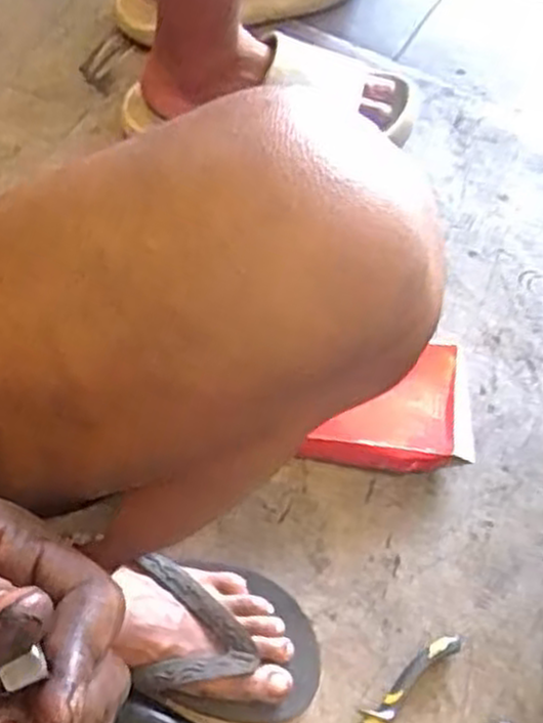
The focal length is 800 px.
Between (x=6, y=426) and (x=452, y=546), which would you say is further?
(x=452, y=546)

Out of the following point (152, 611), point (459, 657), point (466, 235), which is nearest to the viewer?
point (152, 611)

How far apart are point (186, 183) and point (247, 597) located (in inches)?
16.71

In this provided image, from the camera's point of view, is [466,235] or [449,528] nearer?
[449,528]

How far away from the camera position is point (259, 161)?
22.6cm

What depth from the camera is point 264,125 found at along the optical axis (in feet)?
0.776

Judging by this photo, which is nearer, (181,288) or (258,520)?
(181,288)

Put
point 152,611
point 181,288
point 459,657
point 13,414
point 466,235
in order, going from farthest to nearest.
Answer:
point 466,235, point 459,657, point 152,611, point 13,414, point 181,288

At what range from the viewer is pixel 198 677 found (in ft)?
1.746

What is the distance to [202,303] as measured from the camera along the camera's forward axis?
22.6 centimetres

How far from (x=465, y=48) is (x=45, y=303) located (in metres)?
0.909

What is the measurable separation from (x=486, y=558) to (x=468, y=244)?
297 mm

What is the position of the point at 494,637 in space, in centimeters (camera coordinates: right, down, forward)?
(17.0, 21.3, 61.3)

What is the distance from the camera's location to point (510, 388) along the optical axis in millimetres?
712

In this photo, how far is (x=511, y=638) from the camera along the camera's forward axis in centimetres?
61.3

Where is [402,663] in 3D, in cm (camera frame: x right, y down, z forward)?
(9.9, 23.1, 60.1)

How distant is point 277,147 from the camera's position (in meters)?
0.230

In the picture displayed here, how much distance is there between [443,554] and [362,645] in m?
0.099

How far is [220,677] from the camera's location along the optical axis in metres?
0.537

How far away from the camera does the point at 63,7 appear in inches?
37.16

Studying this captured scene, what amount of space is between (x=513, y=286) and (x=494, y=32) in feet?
1.307

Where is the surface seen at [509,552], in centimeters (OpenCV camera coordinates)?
(18.8, 15.3, 64.2)

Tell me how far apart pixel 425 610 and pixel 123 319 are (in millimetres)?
467
